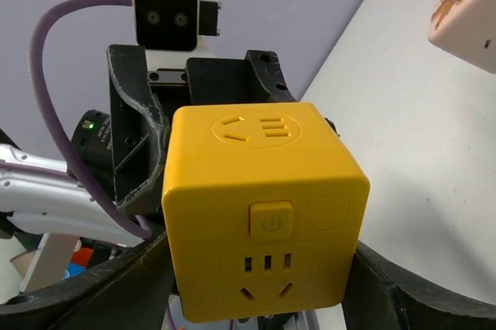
Q1. Would it be correct to say the yellow plug sits farther from the lens than the white charger?
A) no
B) yes
A1. A

Q2. Suppose the photo is turned upside down. Does the white charger end up nearer the top than the yellow plug?
A) yes
B) no
A2. B

Q3. In a Cartesian frame with y pointing up over the image, would subtracting the y of the yellow plug from the y of the white charger give a negative or positive number?
A) positive
B) negative
A3. A

Q4. Suppose the white charger and the yellow plug trade spots. Would the white charger then be the one farther right in the image?
A) yes
B) no
A4. B

Q5. If the arm picks up objects in order from the right of the image to the left, which does it grab first, the yellow plug or the white charger?
A) the white charger
B) the yellow plug
A5. A

